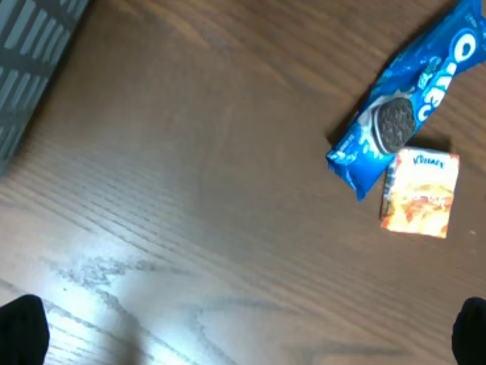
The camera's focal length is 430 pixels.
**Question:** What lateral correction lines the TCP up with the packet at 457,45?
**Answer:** 16.7 cm right

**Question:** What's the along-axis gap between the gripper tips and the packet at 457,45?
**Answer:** 27.6 cm

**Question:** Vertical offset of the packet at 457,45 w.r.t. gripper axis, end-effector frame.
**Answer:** 1.2 cm up

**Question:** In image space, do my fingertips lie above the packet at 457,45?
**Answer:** no

